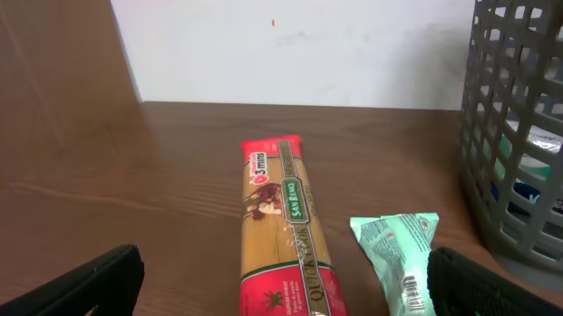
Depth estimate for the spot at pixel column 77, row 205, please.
I'd estimate 40.6 cm.
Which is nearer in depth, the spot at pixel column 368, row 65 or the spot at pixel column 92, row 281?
The spot at pixel column 92, row 281, it seems.
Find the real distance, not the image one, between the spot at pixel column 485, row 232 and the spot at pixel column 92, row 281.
My estimate is 33.1 cm.
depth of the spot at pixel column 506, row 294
6.2 cm, roughly.
